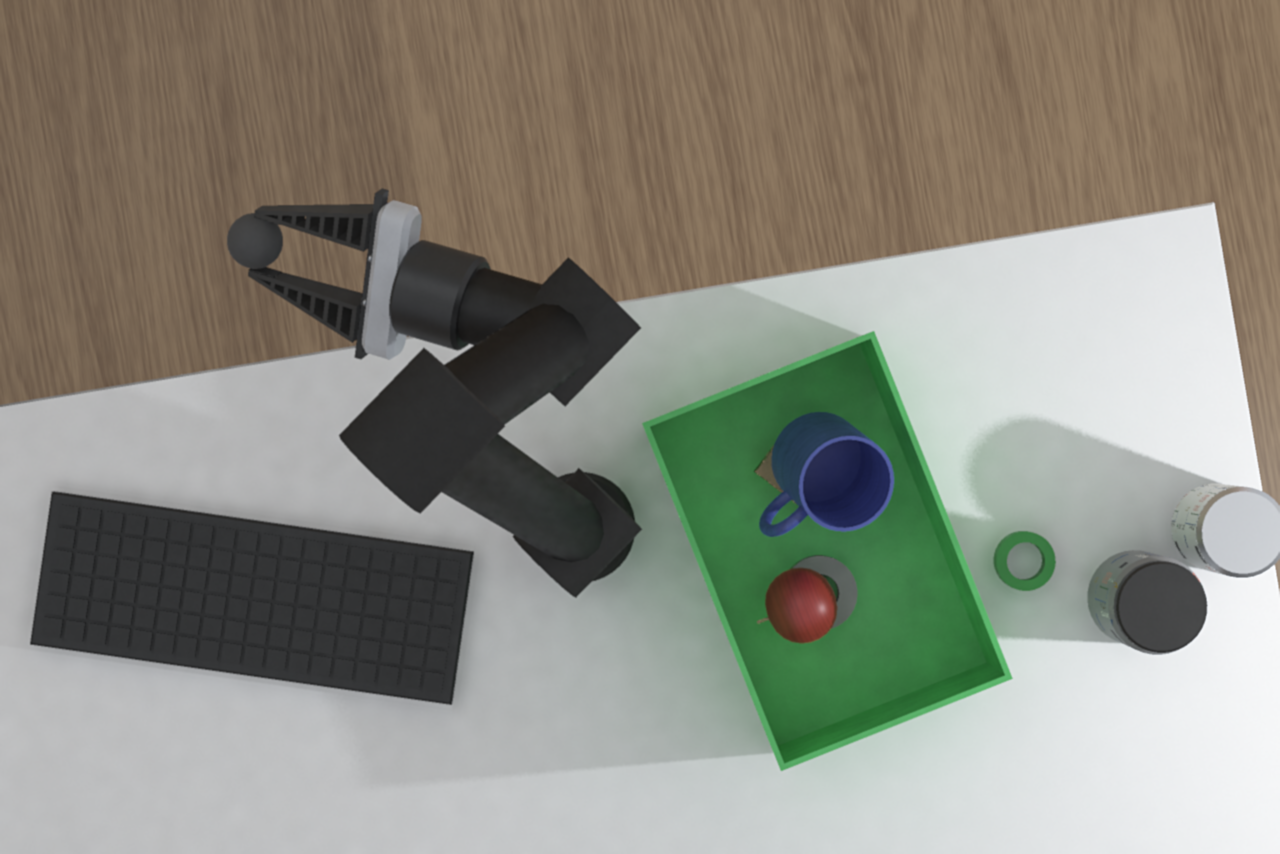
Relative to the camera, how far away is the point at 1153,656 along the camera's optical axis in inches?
89.91

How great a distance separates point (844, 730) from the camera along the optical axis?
2215 millimetres

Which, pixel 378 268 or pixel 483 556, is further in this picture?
pixel 483 556

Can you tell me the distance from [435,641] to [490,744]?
3.96 inches

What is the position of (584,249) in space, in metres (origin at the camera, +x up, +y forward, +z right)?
(0.208, 3.172, -0.065)

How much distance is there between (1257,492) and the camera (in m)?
2.175

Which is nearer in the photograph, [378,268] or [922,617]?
[378,268]

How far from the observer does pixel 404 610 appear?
2.267m

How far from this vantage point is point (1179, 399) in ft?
7.491

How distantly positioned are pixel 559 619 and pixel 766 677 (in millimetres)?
181

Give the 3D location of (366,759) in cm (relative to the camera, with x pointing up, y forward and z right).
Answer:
(-28.1, 228.4, -23.1)

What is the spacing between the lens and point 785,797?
2.284 meters

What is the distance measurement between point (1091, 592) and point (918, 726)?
18.4cm

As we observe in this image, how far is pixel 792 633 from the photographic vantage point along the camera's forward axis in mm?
2210

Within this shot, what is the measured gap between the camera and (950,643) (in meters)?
2.281

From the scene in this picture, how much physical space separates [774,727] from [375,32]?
1.218m

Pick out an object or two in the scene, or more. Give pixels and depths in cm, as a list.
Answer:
- mug [827, 475]: 224.3 cm
